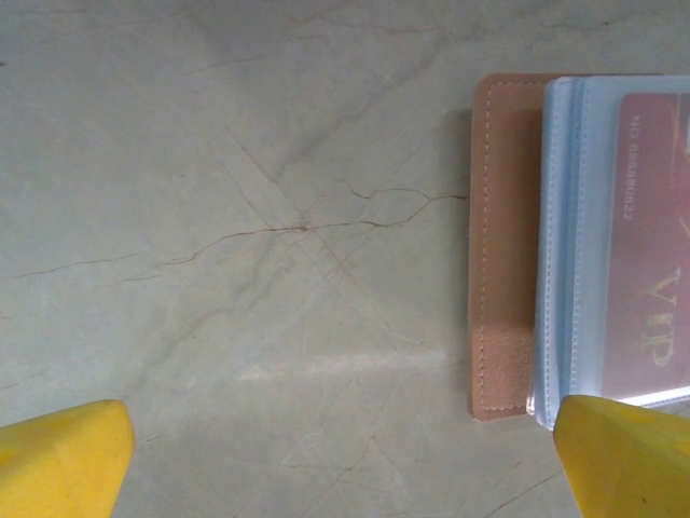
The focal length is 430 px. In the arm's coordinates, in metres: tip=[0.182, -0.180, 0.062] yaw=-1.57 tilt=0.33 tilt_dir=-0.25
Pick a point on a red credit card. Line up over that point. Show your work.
Red credit card: at (648, 304)
Where the gripper would land: (329, 348)
Error right in the image: about 0.092 m
Error up in the image: about 0.017 m
Image right, in the arm's axes = (cos(yaw), sin(yaw)) = (cos(-1.57), sin(-1.57)) = (0.001, -1.000)
Image up, in the arm's axes = (-sin(yaw), cos(yaw)) = (1.000, 0.001)
Move = error right * image right + error up * image up = 0.092 * (0.001, -1.000) + 0.017 * (1.000, 0.001) = (0.017, -0.092) m
New position = tip + move = (0.182, -0.180) + (0.017, -0.092) = (0.199, -0.272) m
Distance to move = sqrt(0.017^2 + (-0.092)^2) = 0.094 m
Lined up before moving (within 0.02 m)? 0.094 >= 0.02, so no
